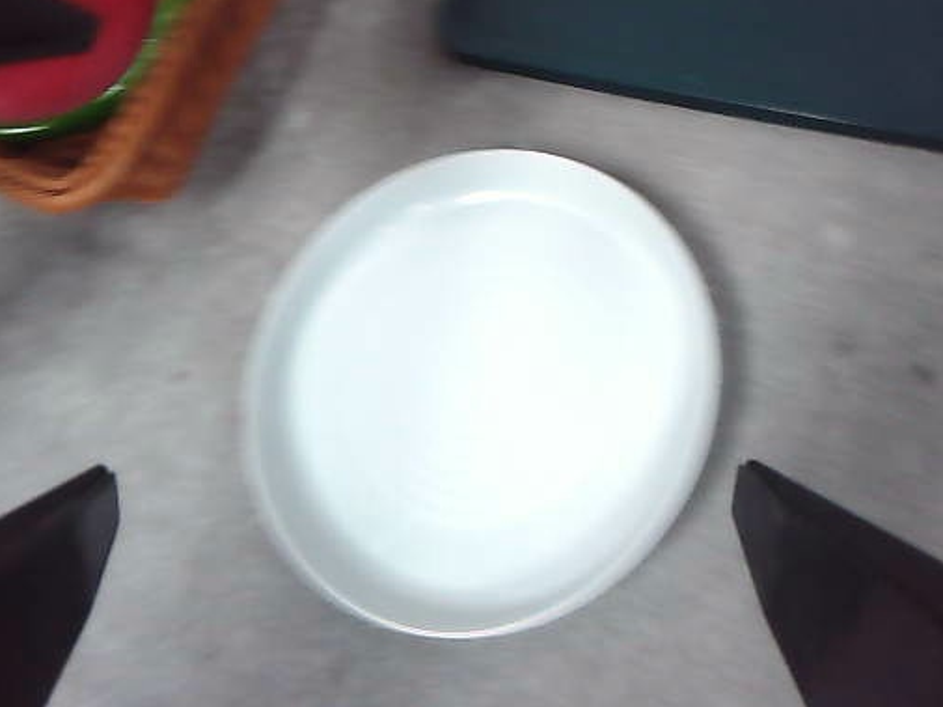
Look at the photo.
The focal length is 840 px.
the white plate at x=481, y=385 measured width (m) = 0.19
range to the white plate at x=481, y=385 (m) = 0.32
